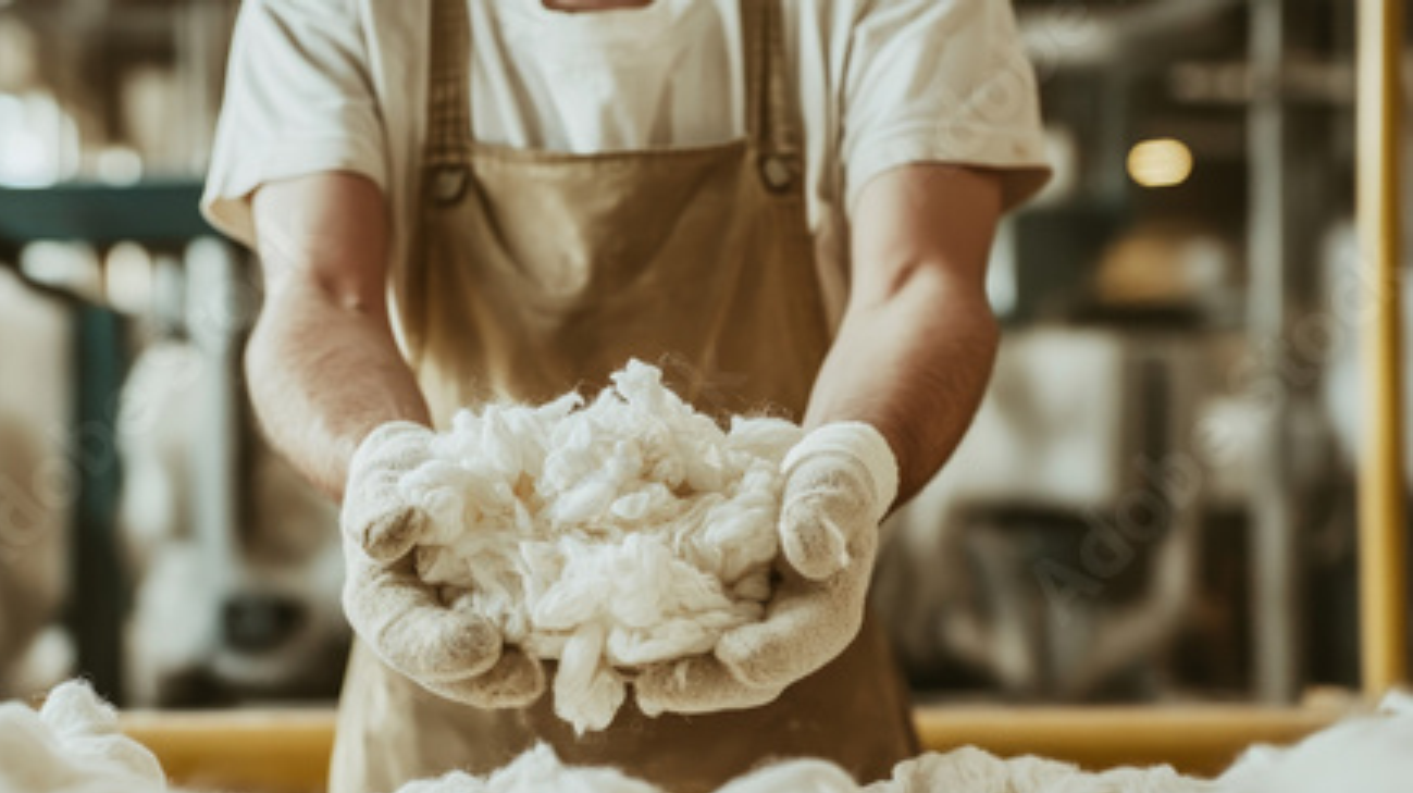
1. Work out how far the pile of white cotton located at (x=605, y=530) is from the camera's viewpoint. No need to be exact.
The camera sees the pile of white cotton located at (x=605, y=530) at a depth of 1.3 m.
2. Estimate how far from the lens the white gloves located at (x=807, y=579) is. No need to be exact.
The camera sees the white gloves located at (x=807, y=579) at a depth of 1.3 m.
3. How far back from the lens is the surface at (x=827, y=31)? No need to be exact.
The camera is separated from the surface at (x=827, y=31) by 1.7 m.
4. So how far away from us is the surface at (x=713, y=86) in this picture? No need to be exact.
From where the picture was taken, the surface at (x=713, y=86) is about 1.8 m away.
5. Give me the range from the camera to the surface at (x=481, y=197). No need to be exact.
The camera sees the surface at (x=481, y=197) at a depth of 1.8 m.
